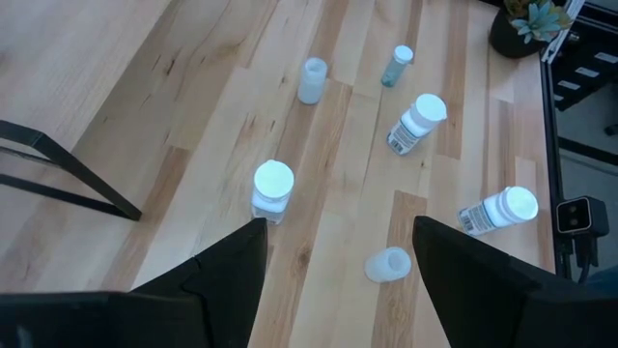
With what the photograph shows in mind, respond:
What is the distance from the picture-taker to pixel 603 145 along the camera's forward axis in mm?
1581

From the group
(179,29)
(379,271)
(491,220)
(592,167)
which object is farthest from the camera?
(592,167)

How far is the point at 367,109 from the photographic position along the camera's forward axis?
460 millimetres

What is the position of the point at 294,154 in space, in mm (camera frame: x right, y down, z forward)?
(-22, -31, 414)

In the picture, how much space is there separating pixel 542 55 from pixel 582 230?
353mm

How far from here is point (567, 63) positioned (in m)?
0.676

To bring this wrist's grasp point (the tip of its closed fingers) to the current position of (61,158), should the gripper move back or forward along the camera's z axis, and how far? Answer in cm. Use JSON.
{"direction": "forward", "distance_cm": 10.0}

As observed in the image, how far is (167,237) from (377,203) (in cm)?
25.5

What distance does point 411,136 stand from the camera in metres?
0.394

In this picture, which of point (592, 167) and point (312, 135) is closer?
point (312, 135)

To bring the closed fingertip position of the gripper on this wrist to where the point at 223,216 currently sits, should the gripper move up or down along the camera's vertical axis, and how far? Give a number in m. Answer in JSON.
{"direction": "down", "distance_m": 0.026}

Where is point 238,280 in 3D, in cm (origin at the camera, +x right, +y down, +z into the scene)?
(-1.8, 2.5, 7.5)

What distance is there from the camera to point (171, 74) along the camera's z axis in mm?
430

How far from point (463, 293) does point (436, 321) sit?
33.5 centimetres

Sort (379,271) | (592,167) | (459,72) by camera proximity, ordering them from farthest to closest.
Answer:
(592,167)
(459,72)
(379,271)

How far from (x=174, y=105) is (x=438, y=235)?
1.335 ft

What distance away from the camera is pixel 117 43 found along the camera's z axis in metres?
0.264

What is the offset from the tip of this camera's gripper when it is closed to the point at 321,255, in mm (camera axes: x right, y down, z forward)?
(1, 73, 260)

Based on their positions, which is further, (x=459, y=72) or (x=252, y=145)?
(x=459, y=72)

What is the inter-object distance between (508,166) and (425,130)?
0.178 m

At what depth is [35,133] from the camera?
190 millimetres

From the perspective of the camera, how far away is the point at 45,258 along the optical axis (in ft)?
1.059

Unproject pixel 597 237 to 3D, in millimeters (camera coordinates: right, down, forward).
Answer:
(352, 73, 382)

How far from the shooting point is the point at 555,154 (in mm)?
485

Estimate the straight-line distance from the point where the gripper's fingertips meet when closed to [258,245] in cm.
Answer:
3.2

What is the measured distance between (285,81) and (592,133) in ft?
6.167

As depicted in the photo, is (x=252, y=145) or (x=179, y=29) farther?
(x=179, y=29)
